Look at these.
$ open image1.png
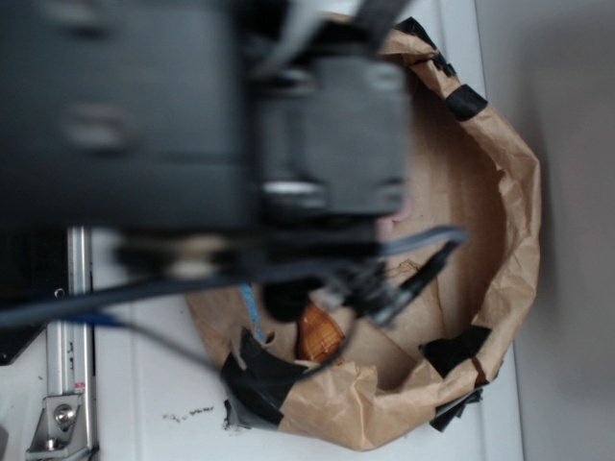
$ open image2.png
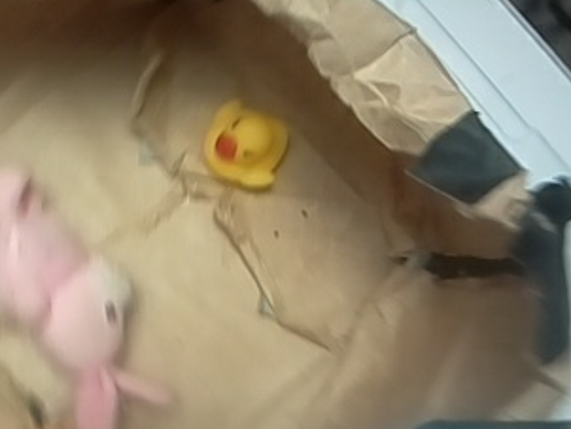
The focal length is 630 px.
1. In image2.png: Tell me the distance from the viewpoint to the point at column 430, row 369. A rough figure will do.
It's 221 millimeters away.
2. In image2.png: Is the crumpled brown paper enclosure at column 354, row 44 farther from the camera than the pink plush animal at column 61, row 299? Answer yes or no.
No
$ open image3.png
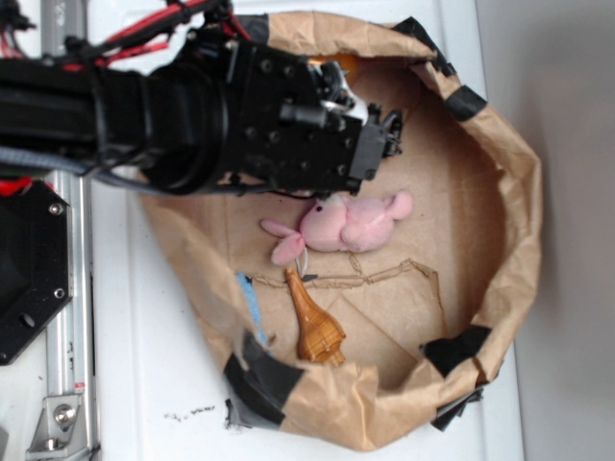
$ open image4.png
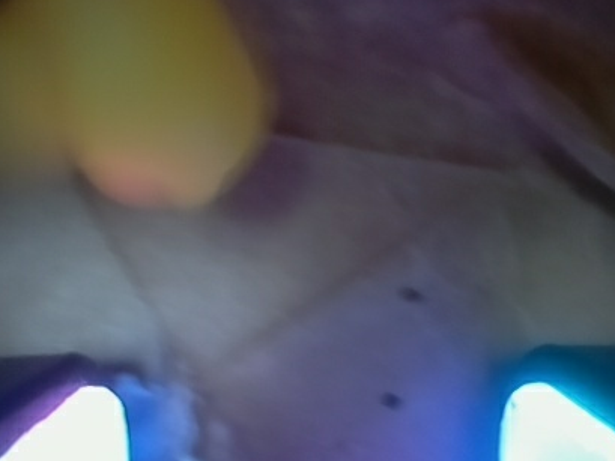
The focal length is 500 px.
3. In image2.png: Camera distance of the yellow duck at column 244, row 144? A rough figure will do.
241 millimeters, roughly.
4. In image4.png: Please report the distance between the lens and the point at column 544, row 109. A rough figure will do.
72 millimeters, roughly.
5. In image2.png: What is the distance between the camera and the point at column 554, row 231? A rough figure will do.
Approximately 165 millimeters.
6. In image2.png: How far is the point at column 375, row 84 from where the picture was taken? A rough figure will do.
The depth is 177 millimeters.
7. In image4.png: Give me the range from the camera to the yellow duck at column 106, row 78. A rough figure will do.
The depth is 72 millimeters.
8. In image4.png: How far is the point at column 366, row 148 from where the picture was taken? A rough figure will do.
That's 78 millimeters.
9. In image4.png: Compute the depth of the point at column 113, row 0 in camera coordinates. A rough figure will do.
I'd say 72 millimeters.
